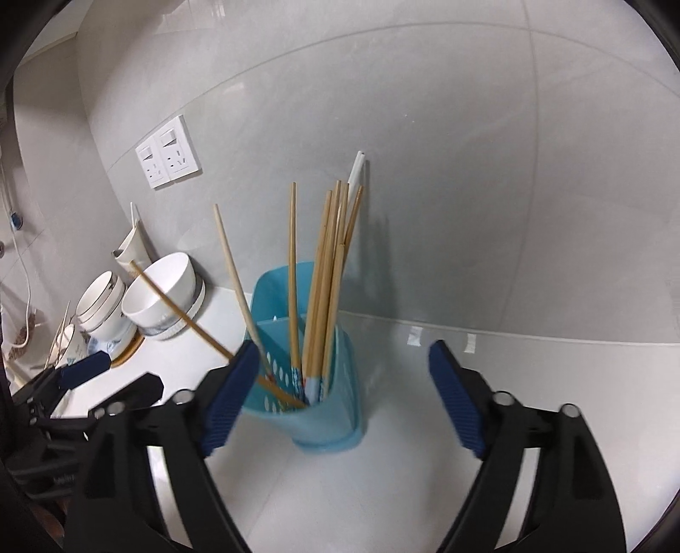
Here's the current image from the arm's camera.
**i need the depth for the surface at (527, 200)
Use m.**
Around 0.179 metres.

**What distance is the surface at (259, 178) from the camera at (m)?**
Around 0.272 metres.

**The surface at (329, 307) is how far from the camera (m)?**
Around 0.205 metres.

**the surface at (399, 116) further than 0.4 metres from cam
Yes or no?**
No.

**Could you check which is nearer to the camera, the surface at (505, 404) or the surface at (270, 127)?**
The surface at (505, 404).

